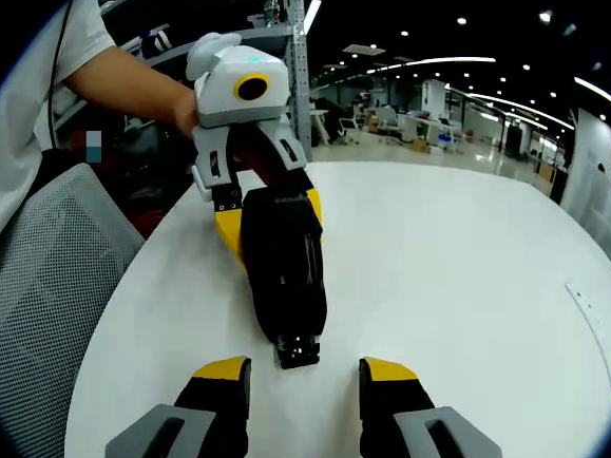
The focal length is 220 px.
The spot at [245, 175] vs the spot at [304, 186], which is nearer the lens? spot at [304, 186]
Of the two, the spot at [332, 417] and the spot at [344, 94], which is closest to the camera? spot at [332, 417]
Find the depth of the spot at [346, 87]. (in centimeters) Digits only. 480.7
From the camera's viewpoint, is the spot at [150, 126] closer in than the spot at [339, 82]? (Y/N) Y
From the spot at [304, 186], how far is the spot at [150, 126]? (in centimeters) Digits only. 131.2
